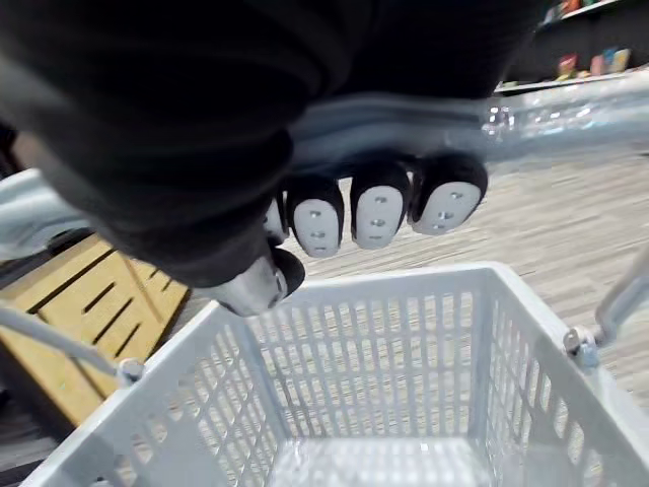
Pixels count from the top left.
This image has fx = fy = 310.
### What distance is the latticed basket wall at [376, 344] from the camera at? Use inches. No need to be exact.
around 11 in

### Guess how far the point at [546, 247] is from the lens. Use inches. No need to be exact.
around 50 in

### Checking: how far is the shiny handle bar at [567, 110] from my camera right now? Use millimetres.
around 64 mm

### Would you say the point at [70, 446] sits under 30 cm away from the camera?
yes

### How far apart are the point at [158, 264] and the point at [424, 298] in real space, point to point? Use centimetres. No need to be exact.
around 24 cm

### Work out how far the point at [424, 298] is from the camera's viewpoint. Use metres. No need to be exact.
around 0.27 m

